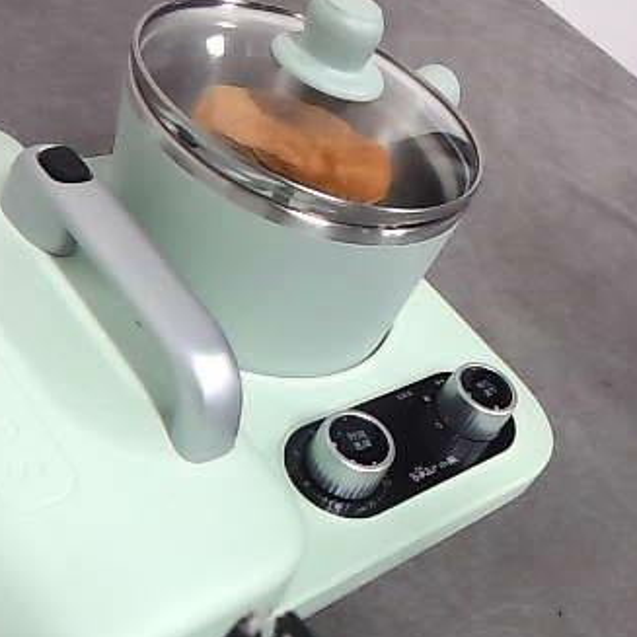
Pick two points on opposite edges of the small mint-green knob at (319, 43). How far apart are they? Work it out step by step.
Physical size ≈ 4.3 cm
Edge pixels: (273, 43), (376, 43)
Size in pixels = 376 - 273 = 103 px
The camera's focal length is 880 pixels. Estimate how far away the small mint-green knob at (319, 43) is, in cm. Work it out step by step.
Depth = focal length * physical size / size in pixels = 880 * 4.3 / 103 = 36.7 cm
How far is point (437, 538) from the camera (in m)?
0.383
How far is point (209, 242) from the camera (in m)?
0.350
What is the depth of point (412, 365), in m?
0.435
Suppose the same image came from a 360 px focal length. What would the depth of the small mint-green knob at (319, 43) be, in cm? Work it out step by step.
Depth = focal length * physical size / size in pixels = 360 * 4.3 / 103 = 15.0 cm
